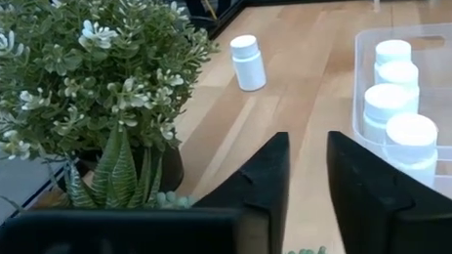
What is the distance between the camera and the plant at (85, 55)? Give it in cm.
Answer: Maybe 21.0 centimeters.
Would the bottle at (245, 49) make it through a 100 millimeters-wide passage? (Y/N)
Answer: Y
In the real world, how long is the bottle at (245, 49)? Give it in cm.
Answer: Around 7.9 centimeters long.
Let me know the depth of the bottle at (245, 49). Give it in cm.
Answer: Roughly 43.2 centimeters.
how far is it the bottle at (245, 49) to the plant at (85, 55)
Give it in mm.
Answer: About 241 millimeters, straight-line.
